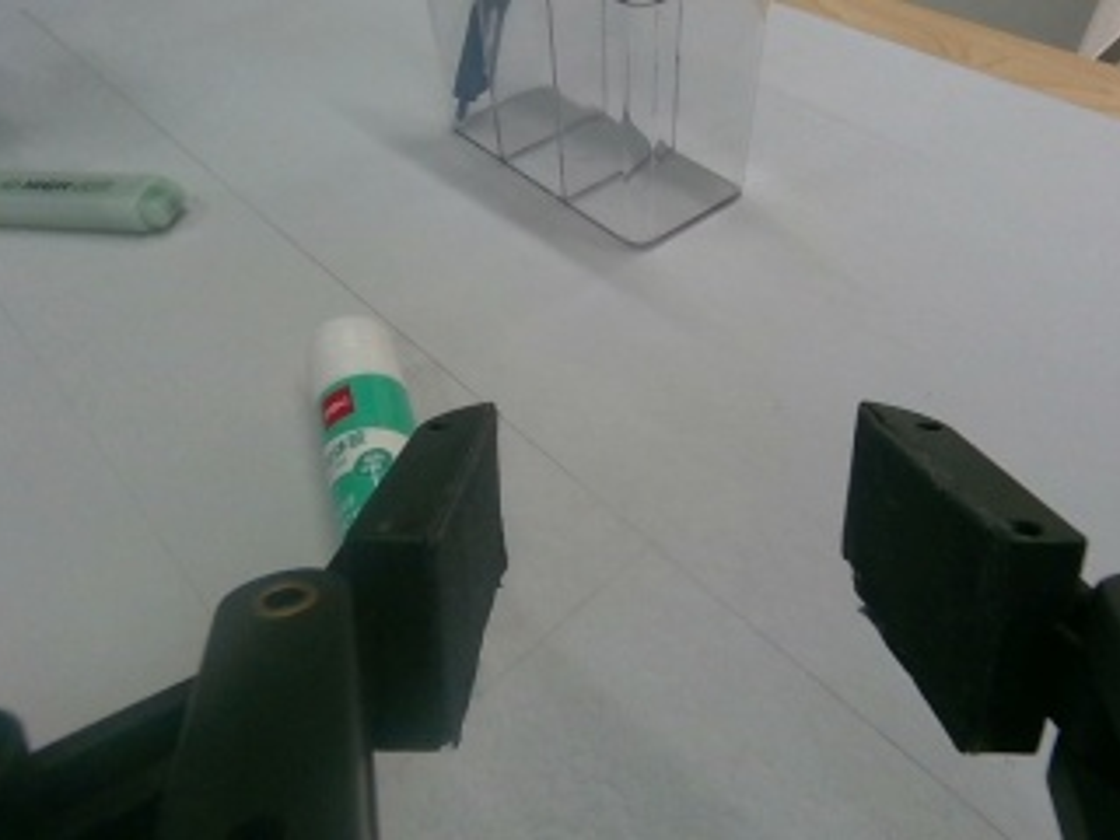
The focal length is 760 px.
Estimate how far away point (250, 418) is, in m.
0.230
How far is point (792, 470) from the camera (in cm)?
21.2
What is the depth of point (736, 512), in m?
0.204
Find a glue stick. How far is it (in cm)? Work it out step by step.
Pixel: (365, 407)
Endpoints: (322, 429), (409, 417)
Size in pixels = √((409 - 322)² + (429 - 417)²) = 88 px
Real size ≈ 2.2 cm
Depth = focal length × real size / size in pixels = 760 × 2.2 / 88 = 19.0 cm
